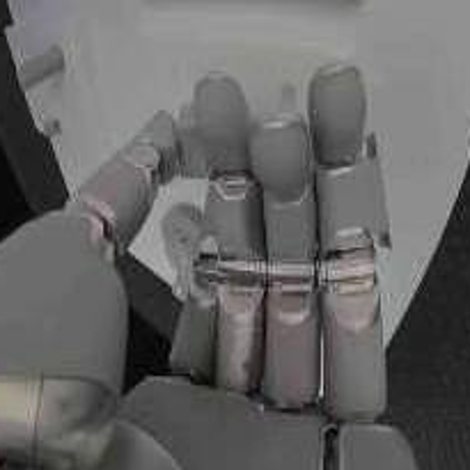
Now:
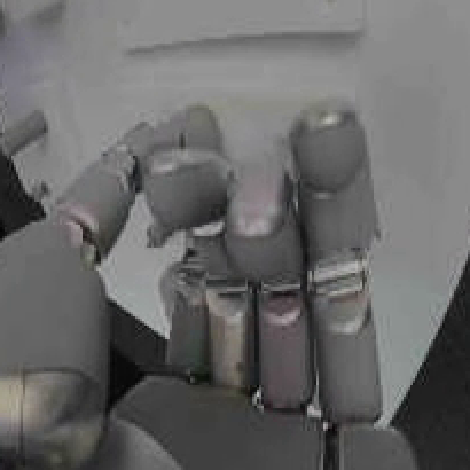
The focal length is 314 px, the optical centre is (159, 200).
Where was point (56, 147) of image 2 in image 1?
[71, 86]
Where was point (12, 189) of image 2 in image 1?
[24, 123]
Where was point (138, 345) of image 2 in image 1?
[137, 285]
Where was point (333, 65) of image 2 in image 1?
[337, 27]
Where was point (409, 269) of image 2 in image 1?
[395, 229]
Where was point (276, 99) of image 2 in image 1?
[282, 52]
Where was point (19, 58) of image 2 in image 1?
out of view
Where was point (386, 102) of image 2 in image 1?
[383, 67]
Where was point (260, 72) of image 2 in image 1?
[270, 26]
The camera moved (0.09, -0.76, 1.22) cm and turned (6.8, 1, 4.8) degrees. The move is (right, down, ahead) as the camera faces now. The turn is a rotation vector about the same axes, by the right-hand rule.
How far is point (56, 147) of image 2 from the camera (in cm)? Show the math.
Match in image 1: (71, 86)
Lens distortion: too large to triangulate
Estimated depth ~ 23.7 cm
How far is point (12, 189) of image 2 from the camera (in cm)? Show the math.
Match in image 1: (24, 123)
Lens distortion: too large to triangulate
Estimated depth ~ 46.8 cm
